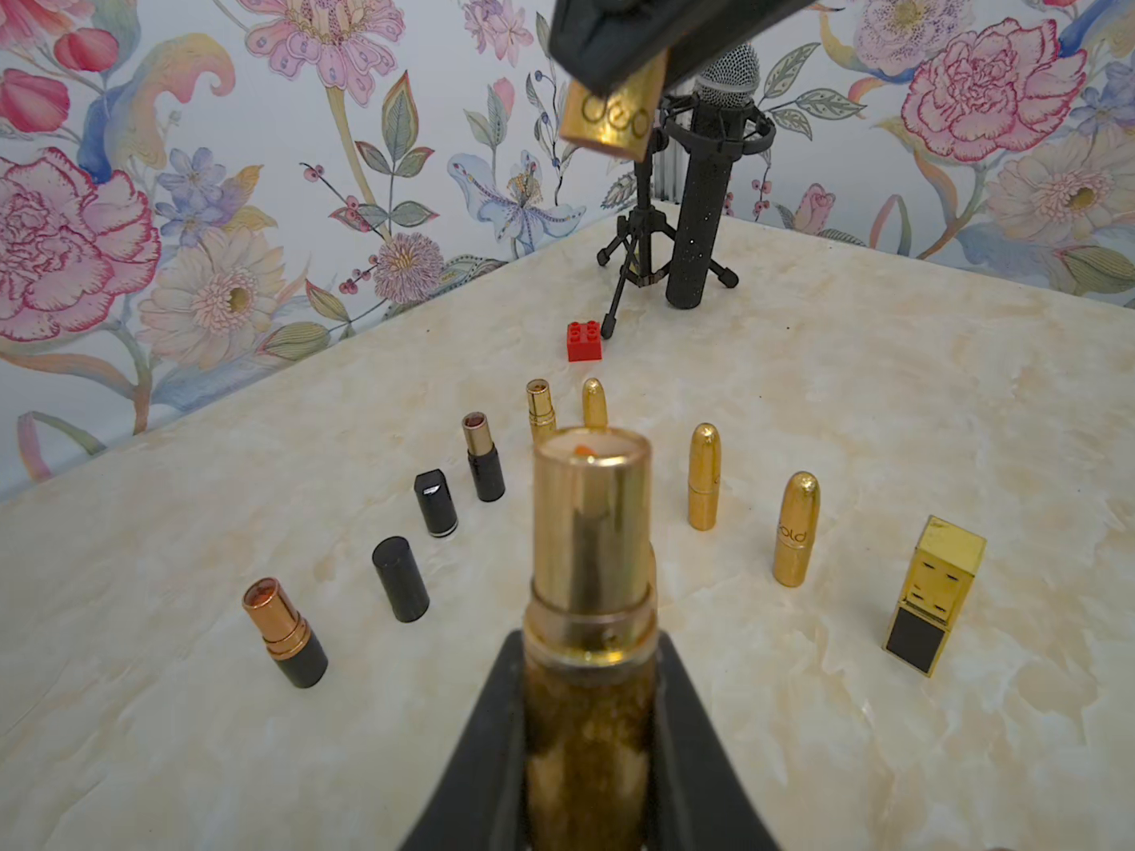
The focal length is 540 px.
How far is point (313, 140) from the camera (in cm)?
53.5
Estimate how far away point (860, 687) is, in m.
0.265
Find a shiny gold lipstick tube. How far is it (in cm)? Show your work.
Location: (589, 619)
Opposite edges: (524, 639), (657, 639)
Span in the image = 657 - 524 = 133 px
True span ≈ 1.8 cm
Depth = focal length × true span / span in the image = 540 × 1.8 / 133 = 7.3 cm
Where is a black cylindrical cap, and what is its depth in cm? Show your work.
Location: (392, 553)
Opposite edges: (385, 539), (416, 619)
Span in the image = √((416 - 385)² + (619 - 539)²) = 86 px
True span ≈ 5.0 cm
Depth = focal length × true span / span in the image = 540 × 5.0 / 86 = 31.4 cm
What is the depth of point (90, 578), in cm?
35.5
